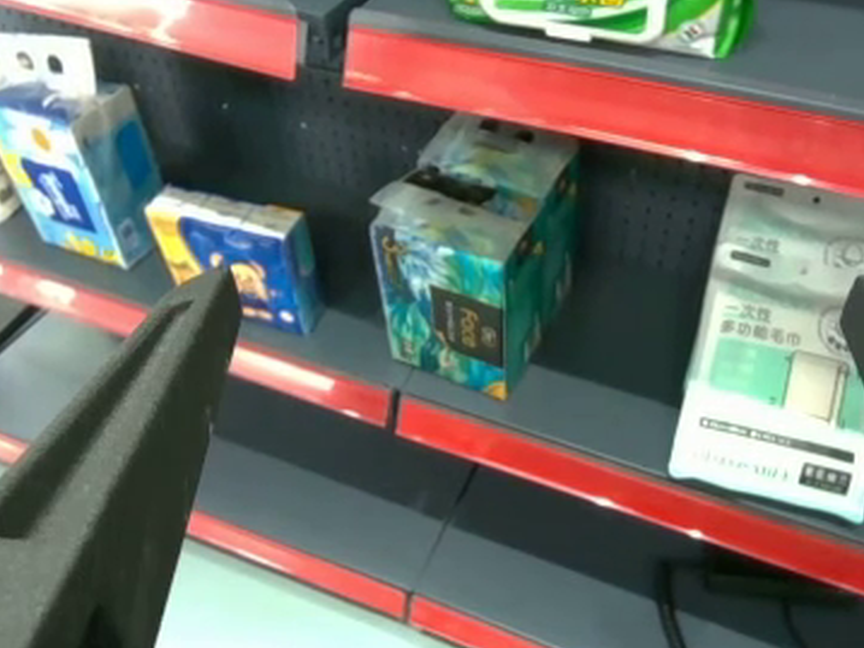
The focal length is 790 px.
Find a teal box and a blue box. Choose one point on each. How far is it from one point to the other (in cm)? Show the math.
Teal box: pixel (68, 140), depth ≈ 76.0 cm
Blue box: pixel (217, 234), depth ≈ 74.1 cm
Gap across the image ≈ 17.8 cm
Depth gap = 76.0 - 74.1 = 1.9 cm
Straight-line distance = √(gap across the image² + depth gap²) = √(17.8² + 1.9²) = 17.9 cm
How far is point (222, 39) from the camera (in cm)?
52.1
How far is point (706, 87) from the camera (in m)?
0.447
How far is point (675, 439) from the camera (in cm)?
69.7
